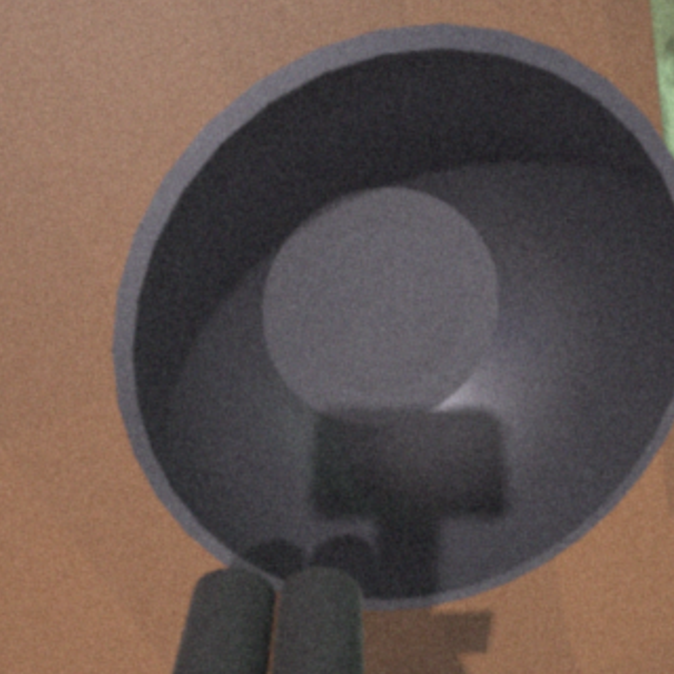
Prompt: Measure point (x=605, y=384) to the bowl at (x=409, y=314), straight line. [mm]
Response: 47

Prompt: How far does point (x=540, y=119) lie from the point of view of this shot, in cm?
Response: 11.3

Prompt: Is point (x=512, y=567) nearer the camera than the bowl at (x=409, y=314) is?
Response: Yes.

